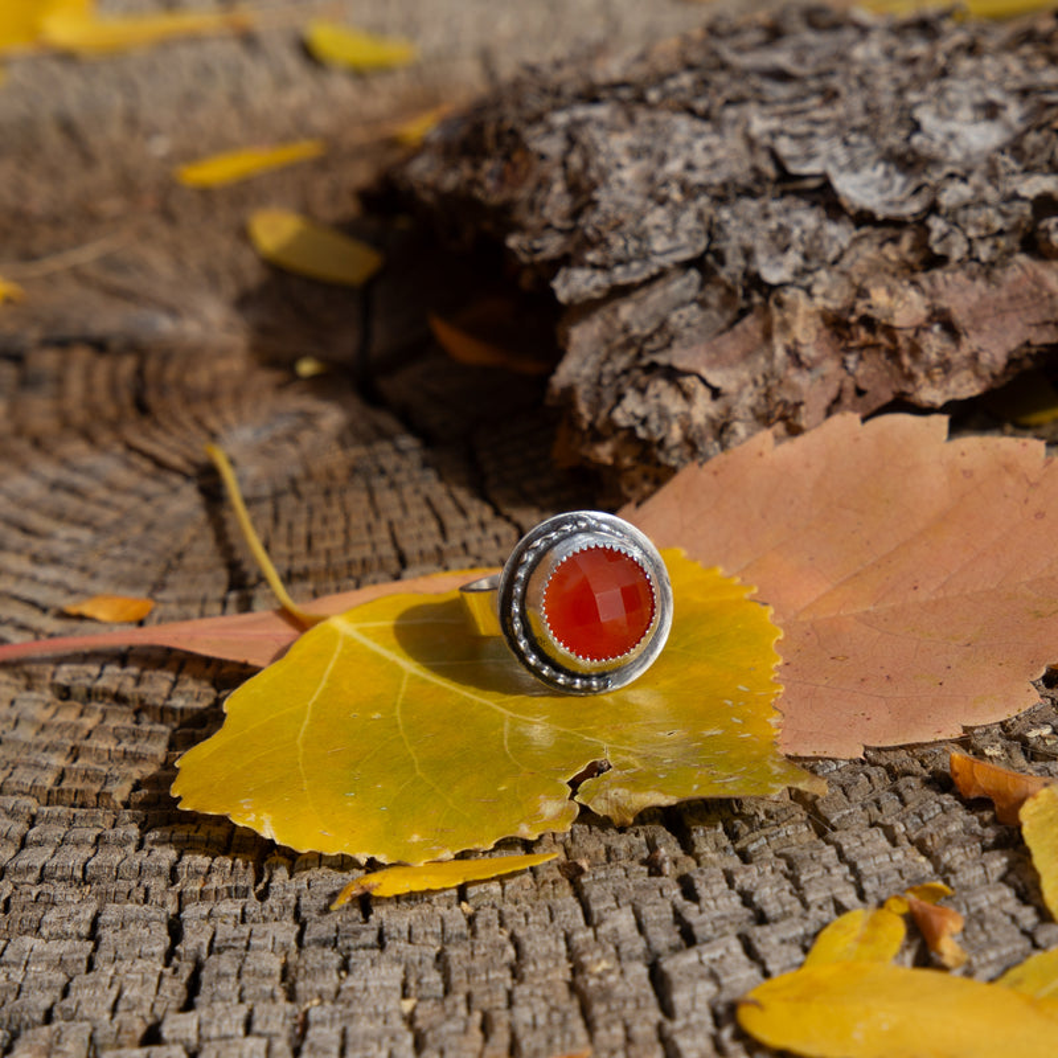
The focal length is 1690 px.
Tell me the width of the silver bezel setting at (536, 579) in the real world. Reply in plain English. Probably around 1.6 cm.
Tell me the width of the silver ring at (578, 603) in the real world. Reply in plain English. Probably around 1.8 cm.
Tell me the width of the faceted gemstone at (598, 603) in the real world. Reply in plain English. Probably around 1.0 cm.
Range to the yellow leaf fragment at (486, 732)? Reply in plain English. About 14.6 cm.
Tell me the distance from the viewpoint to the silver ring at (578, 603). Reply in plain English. It's about 15.0 cm away.
